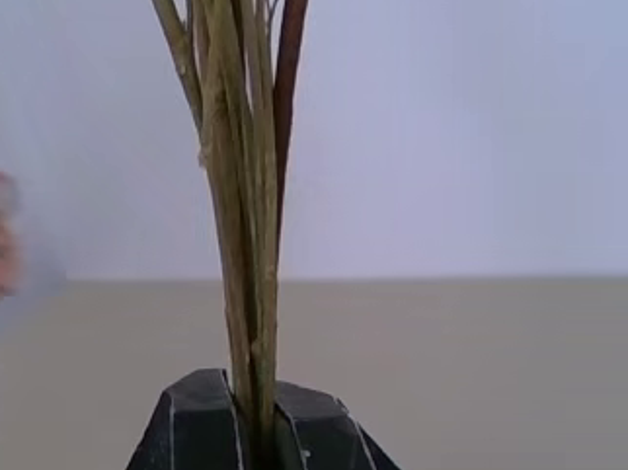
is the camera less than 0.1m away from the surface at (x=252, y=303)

yes

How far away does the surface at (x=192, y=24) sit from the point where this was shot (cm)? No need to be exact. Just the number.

8

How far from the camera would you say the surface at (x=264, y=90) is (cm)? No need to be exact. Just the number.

8

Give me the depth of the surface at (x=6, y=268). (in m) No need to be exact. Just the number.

0.25

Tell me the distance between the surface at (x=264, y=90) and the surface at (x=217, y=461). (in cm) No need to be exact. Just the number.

4

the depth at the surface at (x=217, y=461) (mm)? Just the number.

70

